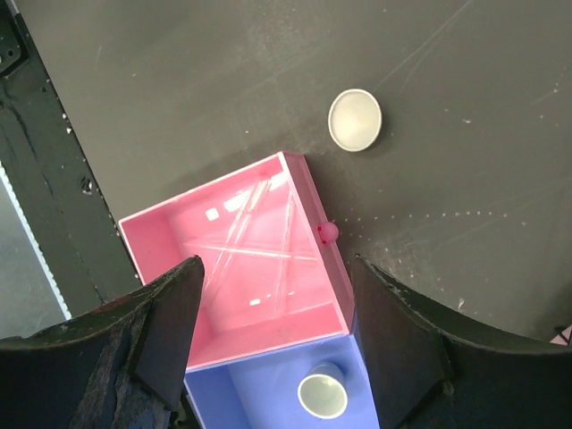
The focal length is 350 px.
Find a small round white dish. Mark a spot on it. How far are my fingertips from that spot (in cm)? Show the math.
Where the fingertips would meet: pixel (277, 265), depth ≈ 14.9 cm
Small round white dish: pixel (354, 118), depth ≈ 30.6 cm
Ahead = object depth − fingertip depth = 30.6 − 14.9 = 15.7 cm
Right of the fingertips ≈ 6.3 cm
Down from the fingertips ≈ -10.7 cm
Total distance = √(ahead² + right² + down²) = √(15.7² + 6.3² + (-10.7)²) = 20.0 cm
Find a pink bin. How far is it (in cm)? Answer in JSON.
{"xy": [277, 288], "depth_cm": 35.7}
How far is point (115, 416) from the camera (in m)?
0.071
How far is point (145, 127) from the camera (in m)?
0.376
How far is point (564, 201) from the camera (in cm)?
28.3
